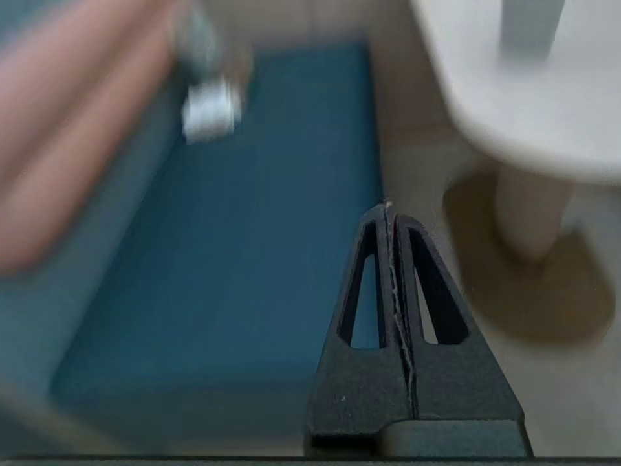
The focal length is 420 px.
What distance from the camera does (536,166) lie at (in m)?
0.386

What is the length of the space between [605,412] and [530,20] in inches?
30.45

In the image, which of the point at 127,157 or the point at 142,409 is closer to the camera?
the point at 142,409

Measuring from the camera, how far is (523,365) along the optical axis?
89.1 cm

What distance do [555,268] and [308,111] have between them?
2.460 ft

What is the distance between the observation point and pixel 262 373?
0.592 meters

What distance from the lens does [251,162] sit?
0.948 m

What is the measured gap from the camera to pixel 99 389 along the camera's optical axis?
0.625 meters

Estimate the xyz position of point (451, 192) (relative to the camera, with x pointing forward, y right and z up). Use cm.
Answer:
(131.6, 45.1, 12.9)

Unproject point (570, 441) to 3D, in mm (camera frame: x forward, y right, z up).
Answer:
(770, 507, -406)

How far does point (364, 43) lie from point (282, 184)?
735mm

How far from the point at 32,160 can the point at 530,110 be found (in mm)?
662

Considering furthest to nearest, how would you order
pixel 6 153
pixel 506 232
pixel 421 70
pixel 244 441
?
pixel 421 70 → pixel 506 232 → pixel 244 441 → pixel 6 153

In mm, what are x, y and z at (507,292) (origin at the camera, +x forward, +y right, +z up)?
(1023, 496, -151)

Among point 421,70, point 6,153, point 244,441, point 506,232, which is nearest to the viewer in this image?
point 6,153

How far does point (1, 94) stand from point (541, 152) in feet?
2.227

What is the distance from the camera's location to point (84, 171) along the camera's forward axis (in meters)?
0.712

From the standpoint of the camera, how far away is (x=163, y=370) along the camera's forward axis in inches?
24.34

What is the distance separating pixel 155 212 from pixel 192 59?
0.431m

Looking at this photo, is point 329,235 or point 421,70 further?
point 421,70

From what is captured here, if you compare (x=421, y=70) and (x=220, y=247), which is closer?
(x=220, y=247)

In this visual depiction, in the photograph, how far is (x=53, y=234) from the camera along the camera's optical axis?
25.24 inches

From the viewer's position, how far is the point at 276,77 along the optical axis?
4.018 ft
